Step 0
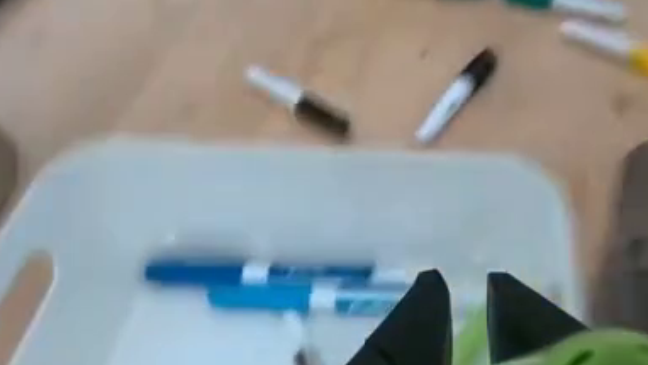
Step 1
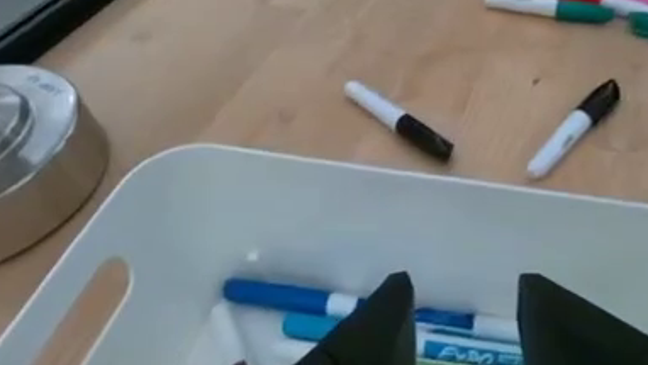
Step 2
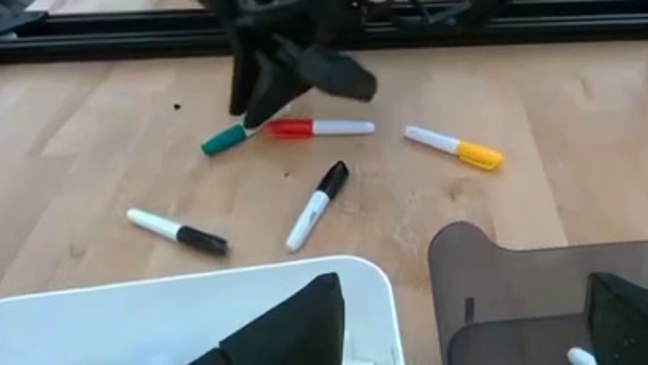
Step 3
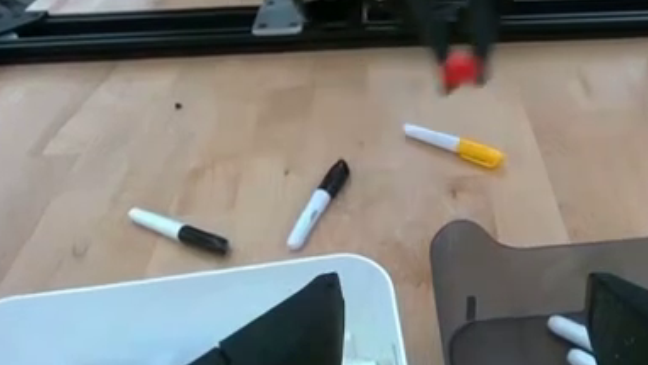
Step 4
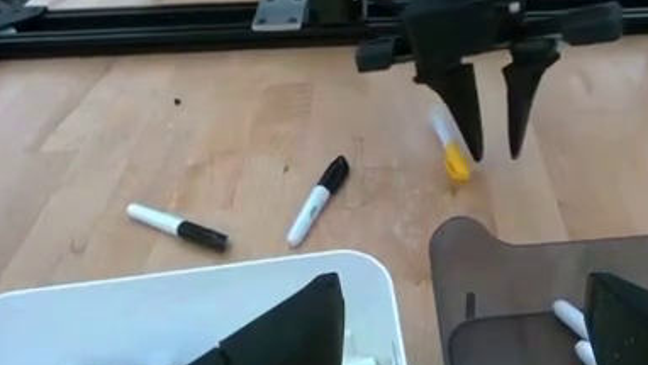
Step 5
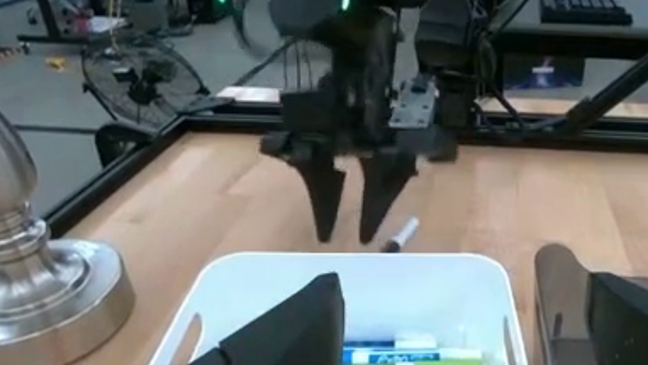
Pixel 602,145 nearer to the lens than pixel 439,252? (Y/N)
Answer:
N
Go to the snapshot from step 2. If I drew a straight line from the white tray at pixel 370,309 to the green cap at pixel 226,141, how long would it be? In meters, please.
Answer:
about 0.245 m
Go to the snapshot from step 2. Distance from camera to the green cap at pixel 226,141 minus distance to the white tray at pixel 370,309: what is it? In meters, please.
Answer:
about 0.202 m
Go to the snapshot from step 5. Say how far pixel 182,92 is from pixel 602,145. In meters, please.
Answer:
about 2.270 m
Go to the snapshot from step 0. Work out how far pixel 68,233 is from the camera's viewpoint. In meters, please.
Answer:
about 0.231 m
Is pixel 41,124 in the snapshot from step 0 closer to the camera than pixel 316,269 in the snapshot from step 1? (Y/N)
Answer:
N
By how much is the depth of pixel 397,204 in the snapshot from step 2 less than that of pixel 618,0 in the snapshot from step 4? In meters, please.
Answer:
0.156 m
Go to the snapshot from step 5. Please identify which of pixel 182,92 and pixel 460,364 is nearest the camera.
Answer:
pixel 460,364
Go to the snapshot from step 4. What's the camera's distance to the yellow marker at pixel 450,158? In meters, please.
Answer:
about 0.414 m
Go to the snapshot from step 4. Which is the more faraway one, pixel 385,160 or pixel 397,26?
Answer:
pixel 397,26
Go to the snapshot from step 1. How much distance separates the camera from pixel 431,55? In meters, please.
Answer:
about 0.353 m
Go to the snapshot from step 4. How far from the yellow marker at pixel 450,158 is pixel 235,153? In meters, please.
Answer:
about 0.173 m
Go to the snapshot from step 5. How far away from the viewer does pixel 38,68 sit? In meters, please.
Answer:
about 4.273 m
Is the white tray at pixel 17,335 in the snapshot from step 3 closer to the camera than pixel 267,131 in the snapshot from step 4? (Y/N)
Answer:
Y
